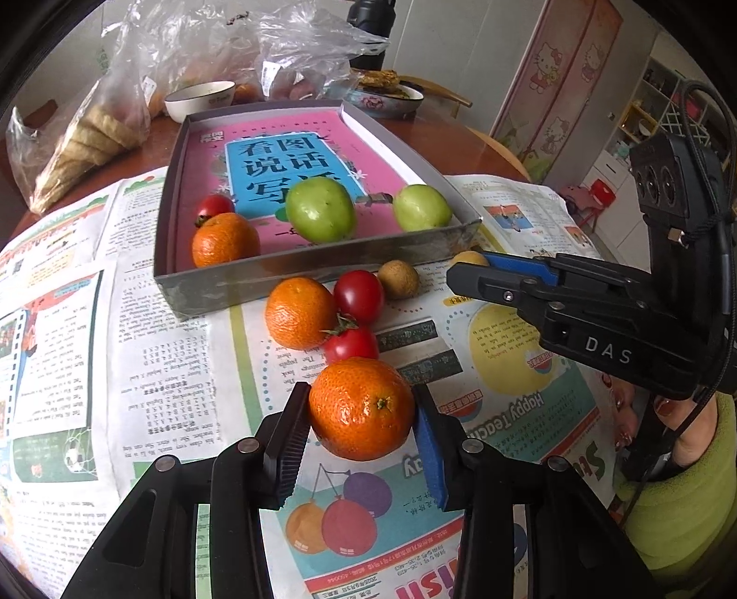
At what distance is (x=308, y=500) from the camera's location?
110mm

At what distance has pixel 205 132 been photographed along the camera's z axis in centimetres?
28.9

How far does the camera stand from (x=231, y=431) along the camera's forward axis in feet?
0.40

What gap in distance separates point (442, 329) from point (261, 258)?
120mm

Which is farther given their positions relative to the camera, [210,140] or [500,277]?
[210,140]

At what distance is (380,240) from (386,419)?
10.9cm

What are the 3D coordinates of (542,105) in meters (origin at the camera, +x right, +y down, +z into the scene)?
(1.138, -1.292, 1.315)

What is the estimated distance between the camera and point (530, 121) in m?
1.43

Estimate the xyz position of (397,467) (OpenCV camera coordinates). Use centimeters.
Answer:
(1.5, 8.4, 12.8)

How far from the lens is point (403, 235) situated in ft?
0.57

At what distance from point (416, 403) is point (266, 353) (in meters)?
0.09

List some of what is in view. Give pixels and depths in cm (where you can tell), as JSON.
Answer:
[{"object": "cherry tomato", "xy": [214, 205], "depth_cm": 16.9}, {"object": "grey tray", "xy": [276, 277], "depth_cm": 16.1}, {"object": "green sleeve", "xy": [689, 502]}, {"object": "orange", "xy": [356, 417], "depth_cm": 8.9}]

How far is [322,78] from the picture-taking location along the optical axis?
347mm

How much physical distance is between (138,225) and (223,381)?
17.8cm

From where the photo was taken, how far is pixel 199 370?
137 millimetres

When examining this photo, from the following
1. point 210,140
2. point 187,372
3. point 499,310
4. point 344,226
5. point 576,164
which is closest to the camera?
point 187,372

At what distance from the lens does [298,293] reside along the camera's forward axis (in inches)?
5.60

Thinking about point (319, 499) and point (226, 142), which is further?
point (226, 142)
